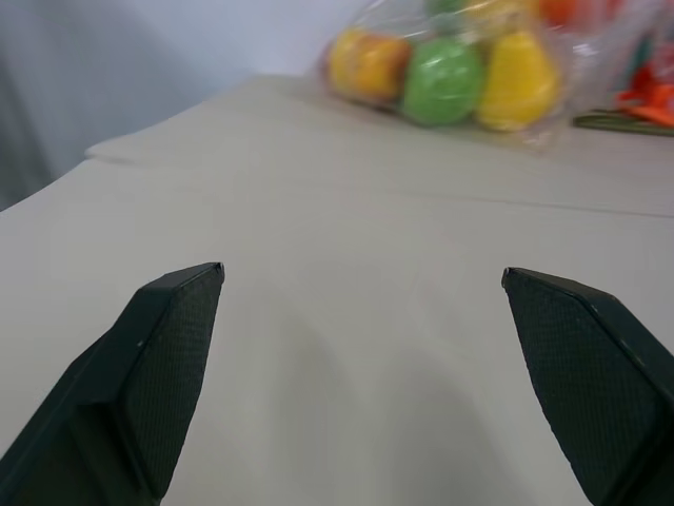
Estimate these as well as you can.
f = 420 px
which is deeper point column 509, row 37 or point column 365, row 35 Point column 365, row 35.
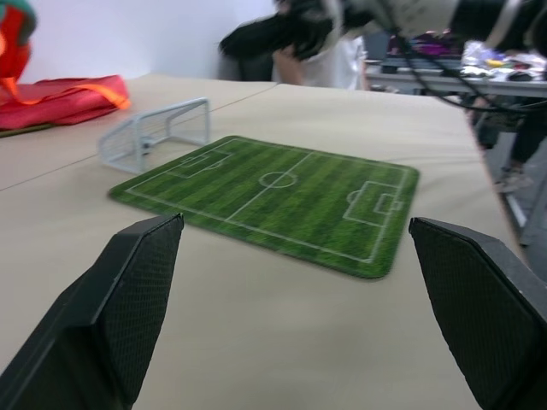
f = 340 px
which is deeper point column 238, row 42 or point column 473, row 317 Point column 238, row 42.
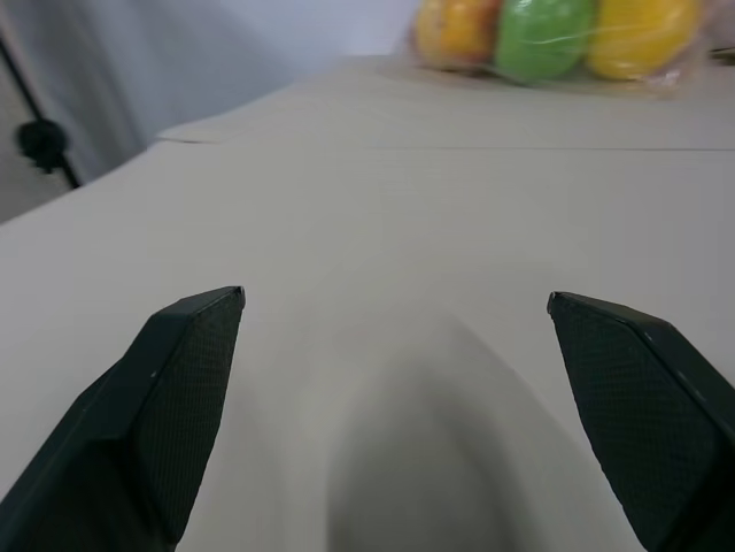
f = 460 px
which is deeper point column 663, row 382 or point column 412, row 426 Point column 412, row 426.
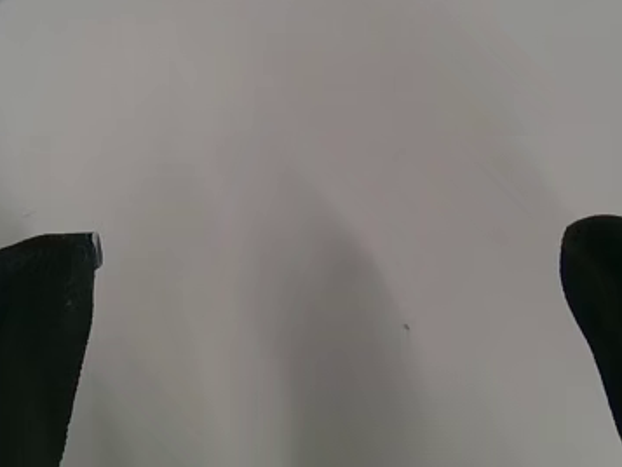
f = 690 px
which is deeper point column 295, row 204 or point column 349, row 382 Point column 295, row 204.
